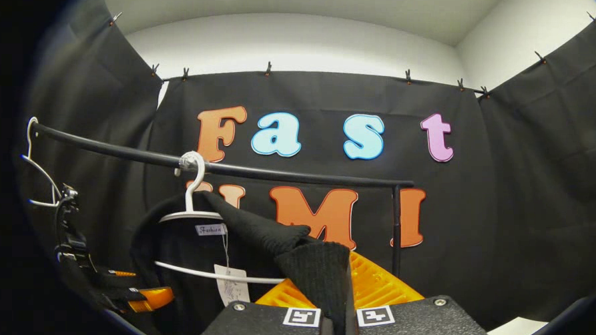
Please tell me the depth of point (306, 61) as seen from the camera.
1.81 m
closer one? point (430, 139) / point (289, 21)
point (430, 139)
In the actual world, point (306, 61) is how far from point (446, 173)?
1.66 m
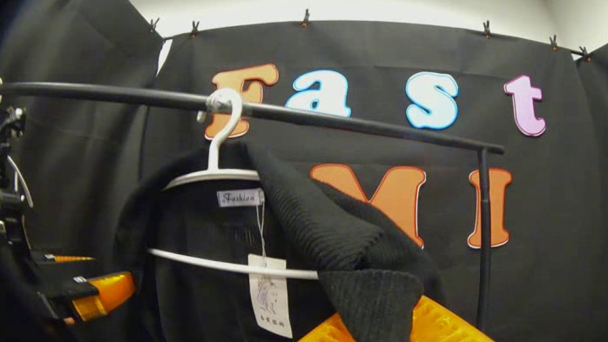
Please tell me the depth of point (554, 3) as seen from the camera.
1.38 m
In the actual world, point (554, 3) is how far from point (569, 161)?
2.33 m
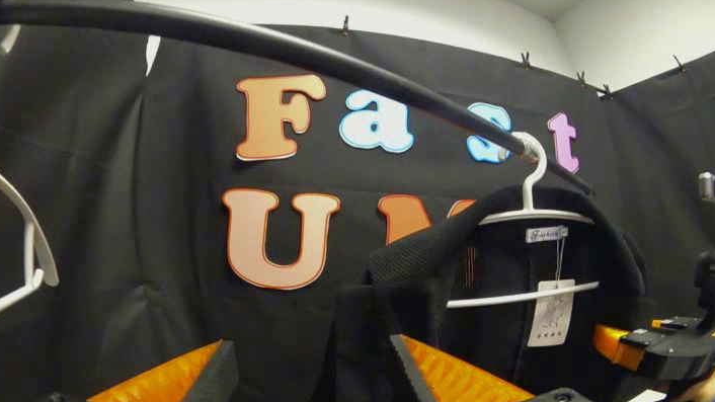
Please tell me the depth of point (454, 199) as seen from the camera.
0.94 m
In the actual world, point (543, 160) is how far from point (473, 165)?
0.70 m
